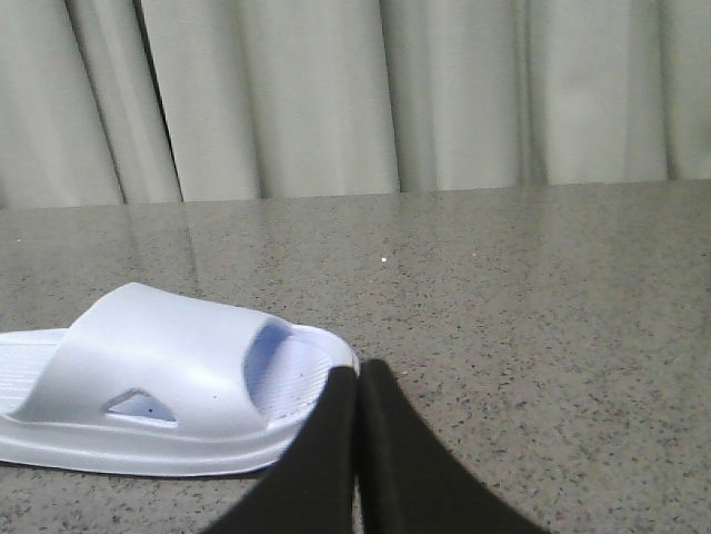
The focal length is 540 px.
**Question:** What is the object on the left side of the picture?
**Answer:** A white slipper

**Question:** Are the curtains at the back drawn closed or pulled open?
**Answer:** They are drawn closed across the background.

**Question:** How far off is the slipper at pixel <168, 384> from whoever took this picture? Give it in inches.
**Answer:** 8.9

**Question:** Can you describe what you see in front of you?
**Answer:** A white slide-style slipper lies on a speckled grey-brown surface, partly cut off by the left edge of the view. Pale vertical curtains or panels hang across the background. A dark pointed shape, probably part of my gripper, rises from the bottom centre.

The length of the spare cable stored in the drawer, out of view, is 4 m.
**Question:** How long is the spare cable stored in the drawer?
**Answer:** The spare cable in the drawer is 4 m long.

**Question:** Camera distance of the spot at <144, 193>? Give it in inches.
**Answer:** 26.5

